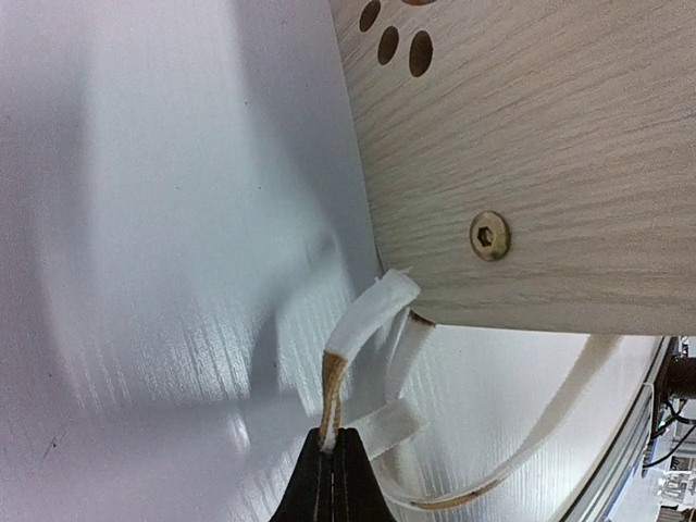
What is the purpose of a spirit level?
A spirit level shows whether a surface is perfectly horizontal or vertical.

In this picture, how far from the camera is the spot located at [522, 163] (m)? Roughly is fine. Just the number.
0.07

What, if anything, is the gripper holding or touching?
The end of a white and brown strip

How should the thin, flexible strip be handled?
Gently, without pulling sharply or creasing it

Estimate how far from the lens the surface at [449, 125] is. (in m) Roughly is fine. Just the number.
0.09

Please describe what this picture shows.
Dark gripper tips are at the end of a curling white and brown strip on a shiny white surface, beside a pale wood-grain panel with round holes and a brass-coloured hex-socket bolt.

